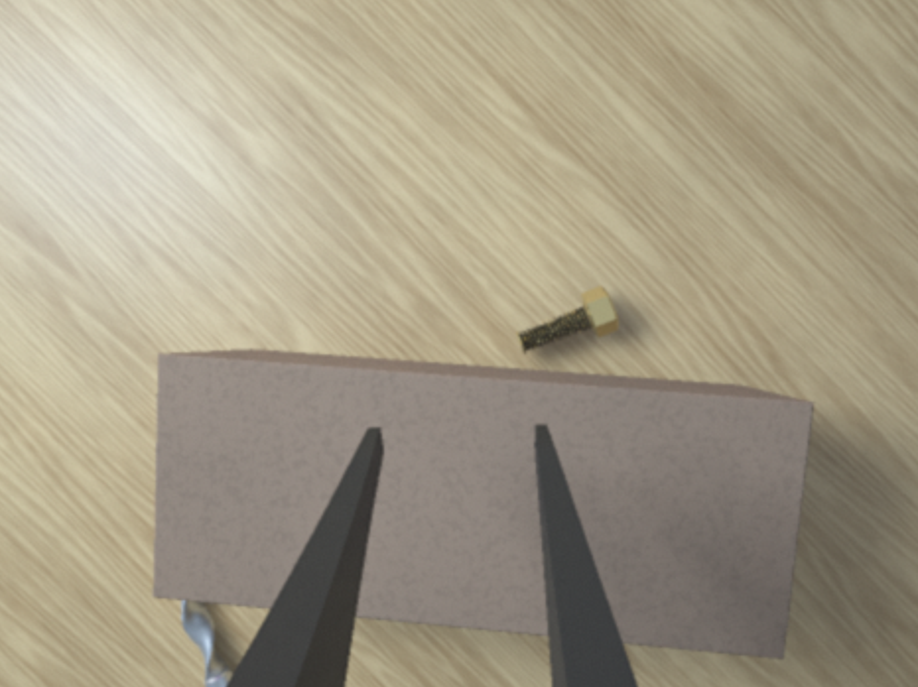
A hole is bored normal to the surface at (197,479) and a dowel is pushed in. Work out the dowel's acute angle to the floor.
roughly 90 degrees

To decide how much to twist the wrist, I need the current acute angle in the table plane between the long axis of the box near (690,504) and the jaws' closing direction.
roughly 5 degrees

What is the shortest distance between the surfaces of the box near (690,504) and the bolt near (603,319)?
roughly 6 mm

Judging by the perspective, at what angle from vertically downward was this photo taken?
roughly 7 degrees

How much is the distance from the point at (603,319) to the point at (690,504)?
roughly 77 mm

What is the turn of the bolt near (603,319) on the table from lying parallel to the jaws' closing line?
roughly 21 degrees

